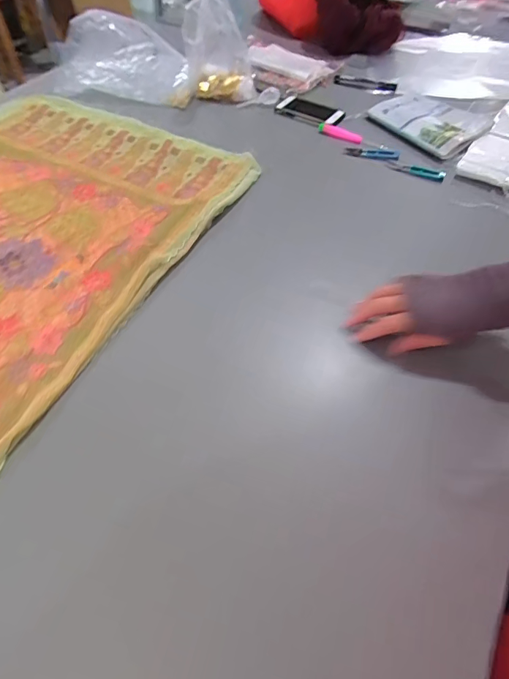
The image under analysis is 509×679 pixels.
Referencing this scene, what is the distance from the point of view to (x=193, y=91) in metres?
0.896

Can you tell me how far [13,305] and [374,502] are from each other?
0.542 meters

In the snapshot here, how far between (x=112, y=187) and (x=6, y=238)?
0.615ft

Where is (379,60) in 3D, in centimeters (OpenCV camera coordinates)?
(29.2, -65.4, 96.5)

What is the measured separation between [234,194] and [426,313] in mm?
377

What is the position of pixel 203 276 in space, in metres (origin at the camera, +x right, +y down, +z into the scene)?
(-0.072, -0.089, 0.580)

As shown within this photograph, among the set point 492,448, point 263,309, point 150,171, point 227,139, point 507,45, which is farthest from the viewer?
point 507,45

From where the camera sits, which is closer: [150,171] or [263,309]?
[263,309]

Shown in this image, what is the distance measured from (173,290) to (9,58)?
7.614 feet

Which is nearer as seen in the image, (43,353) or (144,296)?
(43,353)

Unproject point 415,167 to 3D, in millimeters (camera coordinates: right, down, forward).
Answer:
(291, -312, 746)

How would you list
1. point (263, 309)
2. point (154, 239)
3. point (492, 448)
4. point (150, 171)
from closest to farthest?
point (492, 448)
point (263, 309)
point (154, 239)
point (150, 171)

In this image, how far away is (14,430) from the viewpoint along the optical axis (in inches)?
17.85

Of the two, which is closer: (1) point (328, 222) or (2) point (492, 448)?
(2) point (492, 448)

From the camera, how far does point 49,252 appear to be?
619 mm

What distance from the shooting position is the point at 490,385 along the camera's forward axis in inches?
19.34

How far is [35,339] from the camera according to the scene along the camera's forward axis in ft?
1.715

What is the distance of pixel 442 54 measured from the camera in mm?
1012

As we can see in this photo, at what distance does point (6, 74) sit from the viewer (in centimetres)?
216.1

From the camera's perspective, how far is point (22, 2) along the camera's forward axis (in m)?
2.074

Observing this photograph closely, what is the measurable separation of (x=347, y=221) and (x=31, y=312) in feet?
1.853

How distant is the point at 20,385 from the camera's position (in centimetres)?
48.7

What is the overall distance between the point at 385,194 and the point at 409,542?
568 millimetres
